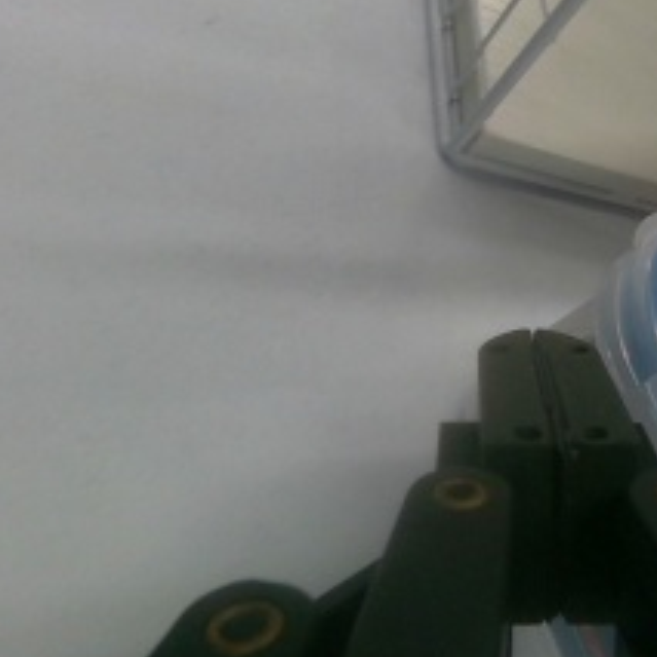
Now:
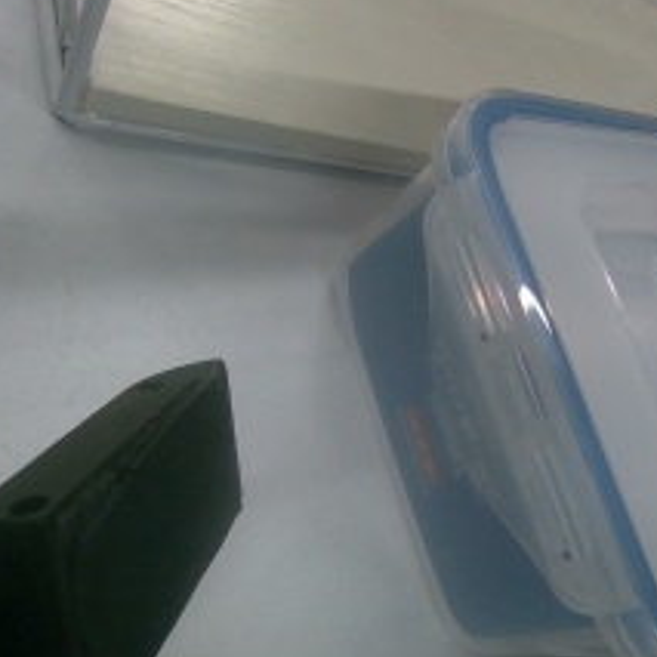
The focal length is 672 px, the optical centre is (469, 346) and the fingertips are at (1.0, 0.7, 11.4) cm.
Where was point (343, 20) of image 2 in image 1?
out of view
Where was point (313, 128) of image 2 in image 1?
[638, 174]
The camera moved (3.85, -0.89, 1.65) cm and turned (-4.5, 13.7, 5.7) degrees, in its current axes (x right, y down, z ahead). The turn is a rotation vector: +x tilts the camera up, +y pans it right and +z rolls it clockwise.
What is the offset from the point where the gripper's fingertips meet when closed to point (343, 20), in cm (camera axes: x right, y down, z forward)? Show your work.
Match in image 1: out of view, so can't triangulate
Depth by eye: about 20.0 cm
Right of the camera = (x - centre x) * depth / focal length = (343 - 469) * 20.0 / 672 = -3.8 cm
Down from the camera = (y - centre y) * depth / focal length = (20 - 346) * 20.0 / 672 = -9.7 cm
Offset = (right, down, depth) - fingertips = (-3.8, -9.7, 20.0) - (1.0, 0.7, 11.4) = (-4.8, -10.4, 8.6) cm
If I closed now, would that point be between the fingertips? no
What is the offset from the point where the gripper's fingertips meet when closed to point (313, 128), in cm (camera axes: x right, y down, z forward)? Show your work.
Match in image 1: (638, 174)
Lens distortion: small
Without the rotation = (638, 174) rotated by (4.5, -13.7, -5.7) degrees = (456, 114)
Disparity in x = 456 - 313 = 143 px
Pixels from centre = 456 - 469 = -13 px
Depth = (focal length * move right - pixels from centre * move ahead) / disparity = (672 * 3.85 - (-13) * 1.65) / 143 = (2587.2 - (-21.45)) / 143 = 2608.65 / 143 = 18.2 cm
Right of the camera = (x - centre x) * depth / focal length = (313 - 469) * 18.2 / 672 = -4.2 cm
Down from the camera = (y - centre y) * depth / focal length = (128 - 346) * 18.2 / 672 = -5.9 cm
Offset = (right, down, depth) - fingertips = (-4.2, -5.9, 18.2) - (1.0, 0.7, 11.4) = (-5.2, -6.6, 6.8) cm
If I closed now, would that point be between the fingertips? no
